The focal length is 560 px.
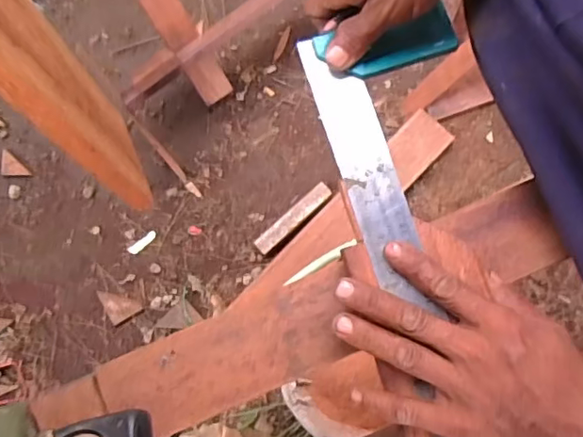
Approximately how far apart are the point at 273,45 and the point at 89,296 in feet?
2.020

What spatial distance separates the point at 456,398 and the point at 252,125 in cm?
85.9

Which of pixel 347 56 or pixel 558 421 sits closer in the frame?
pixel 558 421

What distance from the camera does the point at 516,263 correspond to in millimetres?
412

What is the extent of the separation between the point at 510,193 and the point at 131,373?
0.309 m

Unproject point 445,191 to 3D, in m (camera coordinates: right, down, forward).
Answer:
(0.295, -0.052, 1.083)

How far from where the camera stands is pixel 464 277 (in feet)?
1.248

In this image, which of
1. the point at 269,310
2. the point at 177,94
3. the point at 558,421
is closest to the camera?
the point at 558,421

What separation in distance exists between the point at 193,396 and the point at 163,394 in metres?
0.021

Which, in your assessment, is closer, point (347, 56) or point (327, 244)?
point (347, 56)

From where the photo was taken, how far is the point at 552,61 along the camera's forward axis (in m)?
0.356

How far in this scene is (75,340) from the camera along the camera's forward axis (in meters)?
1.060

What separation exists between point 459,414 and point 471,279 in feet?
0.291

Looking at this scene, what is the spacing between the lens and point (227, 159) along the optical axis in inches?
43.87

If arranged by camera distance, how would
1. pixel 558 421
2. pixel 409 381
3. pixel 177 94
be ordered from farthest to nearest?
pixel 177 94 → pixel 409 381 → pixel 558 421

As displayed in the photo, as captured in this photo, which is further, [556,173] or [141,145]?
[141,145]

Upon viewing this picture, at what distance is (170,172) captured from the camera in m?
1.105

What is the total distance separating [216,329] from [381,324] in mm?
122

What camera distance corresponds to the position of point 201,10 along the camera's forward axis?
3.936ft

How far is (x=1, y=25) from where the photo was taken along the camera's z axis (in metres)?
0.184

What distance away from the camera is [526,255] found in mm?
412

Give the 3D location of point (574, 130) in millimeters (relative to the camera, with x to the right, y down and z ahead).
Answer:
(185, -57, 368)

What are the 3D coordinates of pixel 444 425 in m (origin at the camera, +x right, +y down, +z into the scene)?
(0.095, 0.129, 0.350)
